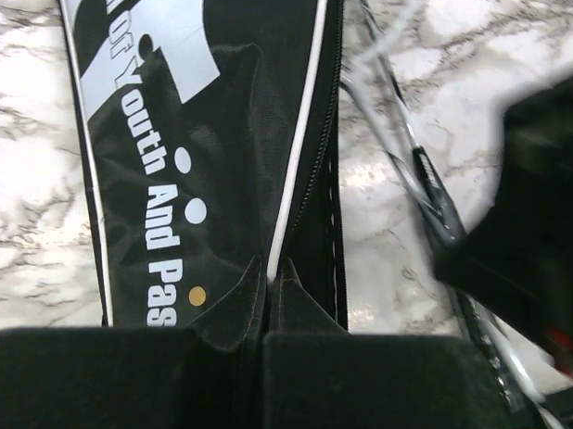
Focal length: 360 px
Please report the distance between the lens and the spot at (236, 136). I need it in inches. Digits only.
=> 6.8
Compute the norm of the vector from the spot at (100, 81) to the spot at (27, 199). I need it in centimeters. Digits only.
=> 9.4
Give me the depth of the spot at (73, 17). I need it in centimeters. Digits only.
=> 23.1
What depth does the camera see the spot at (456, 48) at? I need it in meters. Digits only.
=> 0.309
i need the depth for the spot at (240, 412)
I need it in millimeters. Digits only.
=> 62
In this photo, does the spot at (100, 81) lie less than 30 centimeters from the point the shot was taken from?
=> Yes.
